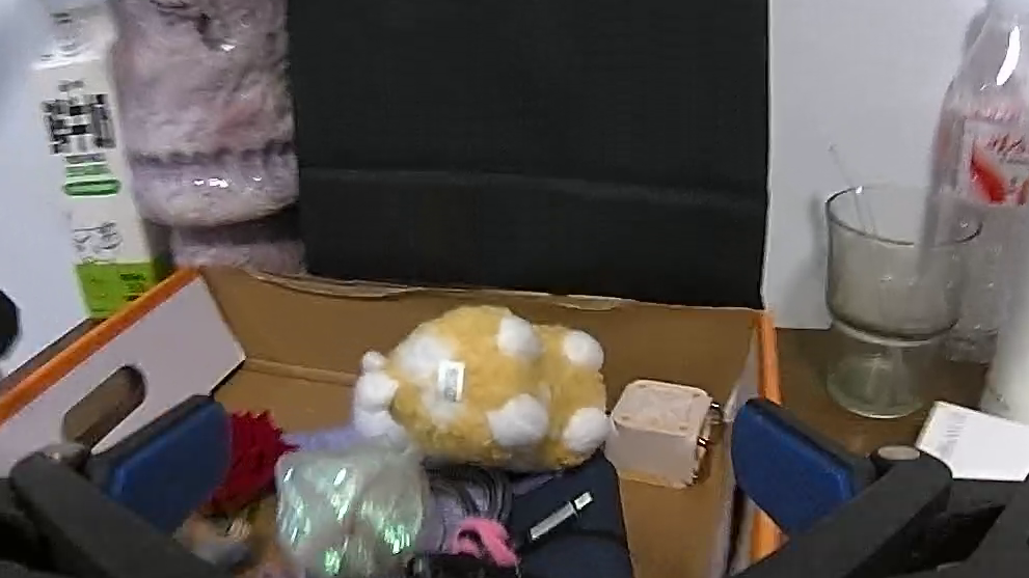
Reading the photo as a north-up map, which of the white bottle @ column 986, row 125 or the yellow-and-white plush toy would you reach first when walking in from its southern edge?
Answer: The yellow-and-white plush toy.
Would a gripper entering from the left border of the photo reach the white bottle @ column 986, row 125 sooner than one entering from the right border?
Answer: No.
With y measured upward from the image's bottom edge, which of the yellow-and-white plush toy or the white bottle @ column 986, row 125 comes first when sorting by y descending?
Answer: The white bottle.
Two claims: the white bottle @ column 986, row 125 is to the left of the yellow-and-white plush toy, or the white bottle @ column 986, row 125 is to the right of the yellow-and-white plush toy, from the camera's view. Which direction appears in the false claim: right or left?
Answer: Left.
